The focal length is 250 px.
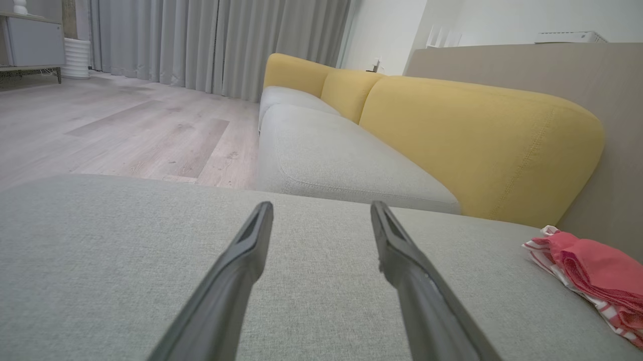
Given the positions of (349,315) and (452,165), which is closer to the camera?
(349,315)

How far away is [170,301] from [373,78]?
1.678 m

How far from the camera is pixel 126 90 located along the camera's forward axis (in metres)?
2.299

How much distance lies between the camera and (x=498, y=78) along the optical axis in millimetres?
1033

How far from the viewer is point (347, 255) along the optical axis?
27.6 centimetres

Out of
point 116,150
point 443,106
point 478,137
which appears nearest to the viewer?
point 478,137

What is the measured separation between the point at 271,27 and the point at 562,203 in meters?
3.443

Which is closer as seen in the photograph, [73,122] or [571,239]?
[571,239]

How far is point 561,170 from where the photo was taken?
2.068 ft

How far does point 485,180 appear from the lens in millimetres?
699

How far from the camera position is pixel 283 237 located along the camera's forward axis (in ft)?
0.921

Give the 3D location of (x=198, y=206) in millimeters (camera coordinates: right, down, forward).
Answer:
(-154, 20, 308)

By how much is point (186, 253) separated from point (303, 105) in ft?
4.978

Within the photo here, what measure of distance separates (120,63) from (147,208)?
3.738 metres

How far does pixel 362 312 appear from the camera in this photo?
0.212 meters

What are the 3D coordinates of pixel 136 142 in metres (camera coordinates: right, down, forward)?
(-1.003, -0.263, 1.308)

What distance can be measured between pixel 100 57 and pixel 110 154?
270.0 centimetres

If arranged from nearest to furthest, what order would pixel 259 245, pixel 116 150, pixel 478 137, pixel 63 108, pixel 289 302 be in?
pixel 259 245
pixel 289 302
pixel 478 137
pixel 116 150
pixel 63 108

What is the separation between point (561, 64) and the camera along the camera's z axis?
0.801m

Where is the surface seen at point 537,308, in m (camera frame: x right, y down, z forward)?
(0.246, 0.134, 0.266)

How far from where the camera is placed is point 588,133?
1.996 ft

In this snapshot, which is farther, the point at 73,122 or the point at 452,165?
the point at 73,122

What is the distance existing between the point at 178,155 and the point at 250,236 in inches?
56.41
